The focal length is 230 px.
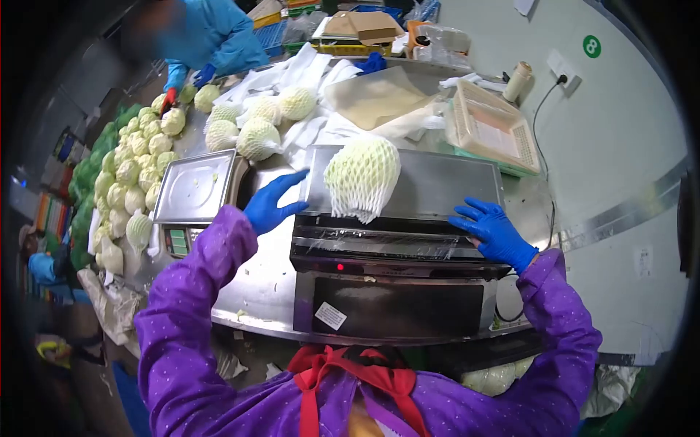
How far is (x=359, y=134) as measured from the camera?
24.22 inches

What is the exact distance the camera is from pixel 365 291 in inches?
18.39

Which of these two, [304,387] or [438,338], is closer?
[304,387]

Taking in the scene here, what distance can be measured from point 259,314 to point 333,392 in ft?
1.37

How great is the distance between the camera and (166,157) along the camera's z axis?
0.62 metres

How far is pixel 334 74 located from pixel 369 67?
0.15 metres

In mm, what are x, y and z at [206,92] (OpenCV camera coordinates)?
(-639, -563, 711)

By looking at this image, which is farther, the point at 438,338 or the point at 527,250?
the point at 438,338

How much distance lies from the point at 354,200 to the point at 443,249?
211mm

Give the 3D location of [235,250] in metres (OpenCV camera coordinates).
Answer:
(-0.176, 0.046, 0.304)

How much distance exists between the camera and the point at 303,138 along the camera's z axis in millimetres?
696

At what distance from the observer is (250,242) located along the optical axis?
0.32m

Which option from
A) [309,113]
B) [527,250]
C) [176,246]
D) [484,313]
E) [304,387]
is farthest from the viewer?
[309,113]

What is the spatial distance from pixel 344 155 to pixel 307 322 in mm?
360

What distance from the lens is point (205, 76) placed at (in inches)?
26.85

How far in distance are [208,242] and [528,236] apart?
0.87m

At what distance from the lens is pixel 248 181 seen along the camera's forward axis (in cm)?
67.3

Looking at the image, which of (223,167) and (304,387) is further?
(223,167)

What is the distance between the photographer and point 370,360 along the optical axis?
1.247 ft

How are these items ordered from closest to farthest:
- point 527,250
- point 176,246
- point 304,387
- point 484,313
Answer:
point 304,387, point 527,250, point 484,313, point 176,246

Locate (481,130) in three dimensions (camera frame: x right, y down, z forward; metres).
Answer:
(0.430, -0.299, 0.613)

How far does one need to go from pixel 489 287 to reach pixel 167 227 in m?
0.96

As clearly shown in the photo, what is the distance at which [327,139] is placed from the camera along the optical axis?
711 mm
